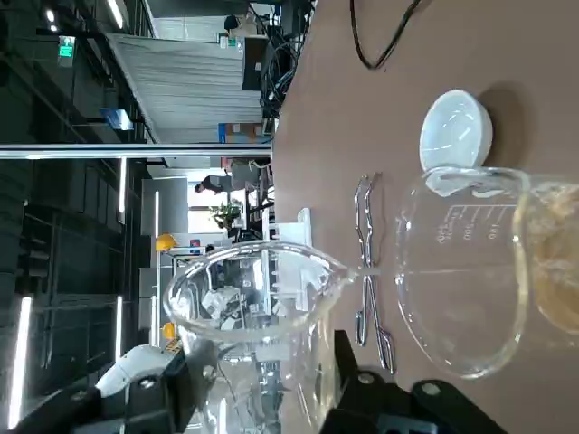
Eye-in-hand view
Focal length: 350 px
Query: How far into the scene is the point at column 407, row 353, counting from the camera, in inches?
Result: 14.1 in.
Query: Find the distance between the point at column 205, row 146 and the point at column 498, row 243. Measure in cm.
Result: 122.7 cm.
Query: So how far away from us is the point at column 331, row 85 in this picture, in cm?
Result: 58.5 cm.
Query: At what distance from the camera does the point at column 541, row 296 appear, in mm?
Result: 173 mm.
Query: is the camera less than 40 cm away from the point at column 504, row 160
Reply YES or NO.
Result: YES.
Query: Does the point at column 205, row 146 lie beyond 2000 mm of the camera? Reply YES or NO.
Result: NO.
